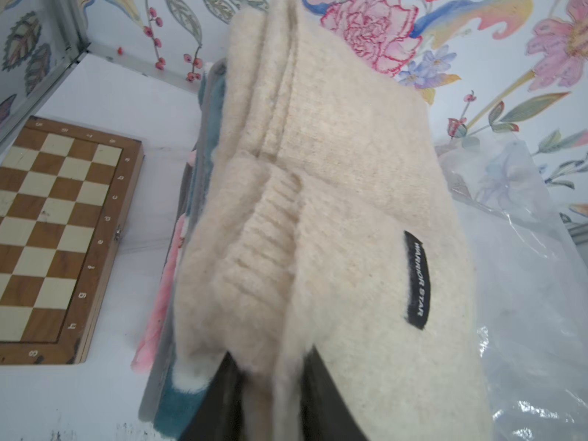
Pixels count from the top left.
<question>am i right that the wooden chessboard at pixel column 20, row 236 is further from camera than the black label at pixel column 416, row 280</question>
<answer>Yes</answer>
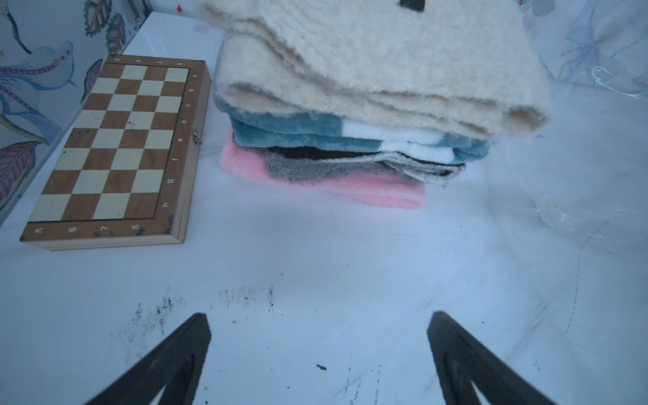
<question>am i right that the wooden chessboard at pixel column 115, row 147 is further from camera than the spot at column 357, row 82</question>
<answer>Yes</answer>
